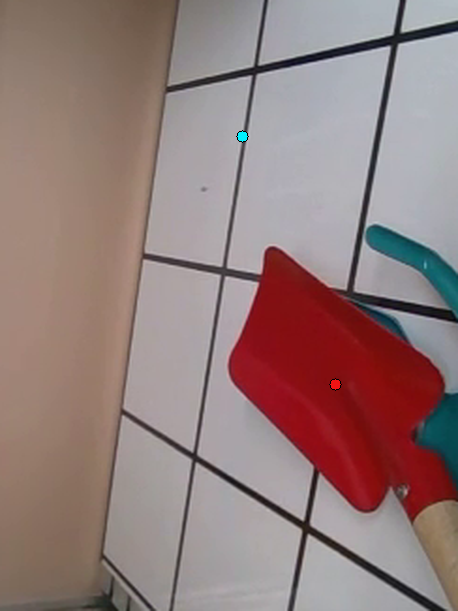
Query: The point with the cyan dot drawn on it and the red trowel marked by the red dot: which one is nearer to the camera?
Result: red trowel marked by the red dot
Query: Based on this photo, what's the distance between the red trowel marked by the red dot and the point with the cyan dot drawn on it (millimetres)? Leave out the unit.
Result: 168
